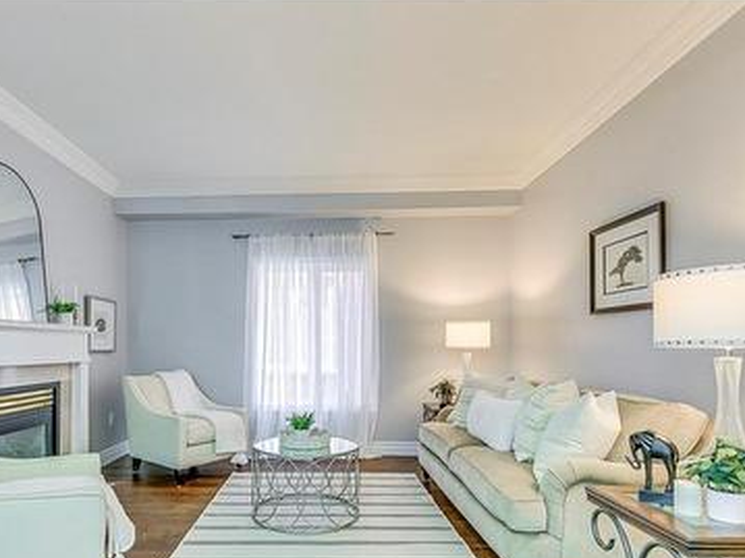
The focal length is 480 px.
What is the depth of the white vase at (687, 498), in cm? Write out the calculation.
Opposite edges: (688, 479), (688, 517)
True size ≈ 11.3 cm
Apparent size = 517 - 479 = 38 px
Depth = focal length × true size / apparent size = 480 × 11.3 / 38 = 142.7 cm
